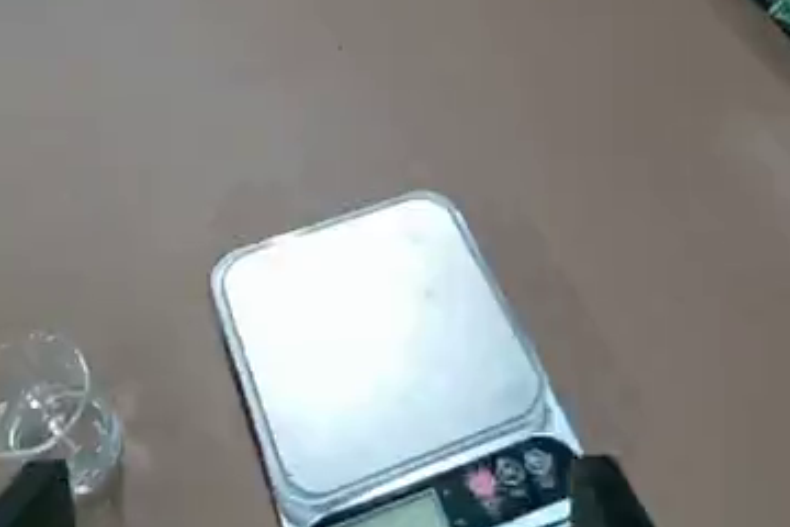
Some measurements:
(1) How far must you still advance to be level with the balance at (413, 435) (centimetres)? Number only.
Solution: 24.2
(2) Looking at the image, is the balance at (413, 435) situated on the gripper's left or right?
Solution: right
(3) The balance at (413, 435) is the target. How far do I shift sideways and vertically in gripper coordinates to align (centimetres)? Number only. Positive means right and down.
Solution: [2.6, 10.5]
